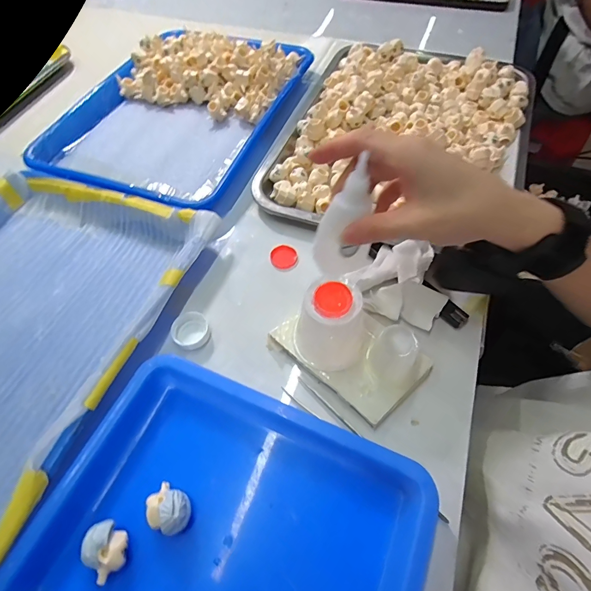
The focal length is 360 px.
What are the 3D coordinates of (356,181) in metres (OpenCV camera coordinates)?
(0.041, -0.077, 0.241)

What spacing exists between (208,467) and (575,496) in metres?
0.219

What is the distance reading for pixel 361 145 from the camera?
0.775 feet

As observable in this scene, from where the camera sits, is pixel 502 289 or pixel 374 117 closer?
pixel 502 289

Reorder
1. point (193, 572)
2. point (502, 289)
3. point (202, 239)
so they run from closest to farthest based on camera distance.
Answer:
point (193, 572) → point (502, 289) → point (202, 239)

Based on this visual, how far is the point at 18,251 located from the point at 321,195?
310 millimetres

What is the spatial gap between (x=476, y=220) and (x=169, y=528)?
0.261m

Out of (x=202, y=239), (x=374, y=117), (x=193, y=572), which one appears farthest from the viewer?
(x=374, y=117)

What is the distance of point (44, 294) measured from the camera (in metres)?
0.330

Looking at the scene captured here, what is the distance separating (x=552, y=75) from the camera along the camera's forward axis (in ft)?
2.588

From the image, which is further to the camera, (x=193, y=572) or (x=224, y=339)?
(x=224, y=339)

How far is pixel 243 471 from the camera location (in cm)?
24.9

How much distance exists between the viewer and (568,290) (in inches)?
10.50

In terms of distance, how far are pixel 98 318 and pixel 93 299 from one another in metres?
0.022

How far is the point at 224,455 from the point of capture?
0.254m

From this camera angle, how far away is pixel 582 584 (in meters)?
0.166

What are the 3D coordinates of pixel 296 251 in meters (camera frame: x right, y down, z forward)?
(0.001, -0.042, 0.347)

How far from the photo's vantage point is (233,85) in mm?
461

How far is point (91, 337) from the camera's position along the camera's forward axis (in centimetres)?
30.7

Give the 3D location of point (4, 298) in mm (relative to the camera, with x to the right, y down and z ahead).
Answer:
(-268, 2, 329)

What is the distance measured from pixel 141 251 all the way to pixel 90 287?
57mm

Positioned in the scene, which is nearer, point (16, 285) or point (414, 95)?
point (16, 285)

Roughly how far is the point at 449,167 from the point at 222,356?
0.215 m
